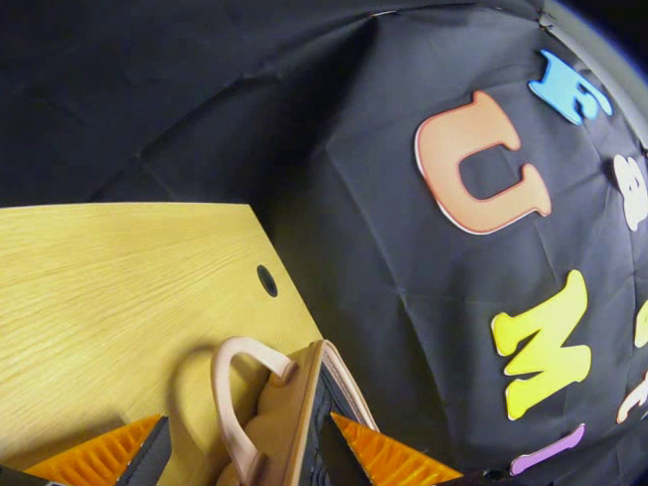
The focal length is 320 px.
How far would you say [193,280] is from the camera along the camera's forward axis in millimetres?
225

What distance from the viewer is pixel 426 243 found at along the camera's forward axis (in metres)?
0.543

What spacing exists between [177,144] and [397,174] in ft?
1.243

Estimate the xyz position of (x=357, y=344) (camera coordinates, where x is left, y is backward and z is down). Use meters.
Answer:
(-0.069, -0.572, 0.215)

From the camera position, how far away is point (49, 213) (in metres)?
0.111

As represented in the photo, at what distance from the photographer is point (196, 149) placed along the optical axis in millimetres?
502

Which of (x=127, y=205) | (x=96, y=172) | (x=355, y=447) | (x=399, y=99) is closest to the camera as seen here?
(x=355, y=447)

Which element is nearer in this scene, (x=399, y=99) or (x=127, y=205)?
(x=127, y=205)

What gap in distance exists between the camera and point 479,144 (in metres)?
0.518

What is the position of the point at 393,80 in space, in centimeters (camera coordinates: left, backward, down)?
(-14.1, -49.6, -33.8)

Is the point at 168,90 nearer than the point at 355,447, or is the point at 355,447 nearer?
the point at 355,447

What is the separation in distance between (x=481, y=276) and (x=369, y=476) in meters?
0.555

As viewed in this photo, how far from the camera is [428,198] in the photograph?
20.95 inches

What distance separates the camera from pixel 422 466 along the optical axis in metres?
0.080

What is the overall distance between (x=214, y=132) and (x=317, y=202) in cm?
22.5

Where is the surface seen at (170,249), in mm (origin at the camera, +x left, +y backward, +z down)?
(113, -214, 3)

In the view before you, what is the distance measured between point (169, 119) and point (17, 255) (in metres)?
0.419

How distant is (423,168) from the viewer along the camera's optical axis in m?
0.525

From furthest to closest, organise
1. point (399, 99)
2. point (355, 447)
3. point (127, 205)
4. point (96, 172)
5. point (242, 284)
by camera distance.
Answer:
point (399, 99), point (96, 172), point (242, 284), point (127, 205), point (355, 447)

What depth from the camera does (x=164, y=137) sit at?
45.2cm

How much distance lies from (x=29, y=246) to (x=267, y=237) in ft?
1.490

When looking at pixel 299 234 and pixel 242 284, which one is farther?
pixel 299 234

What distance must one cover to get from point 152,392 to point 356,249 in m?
0.449
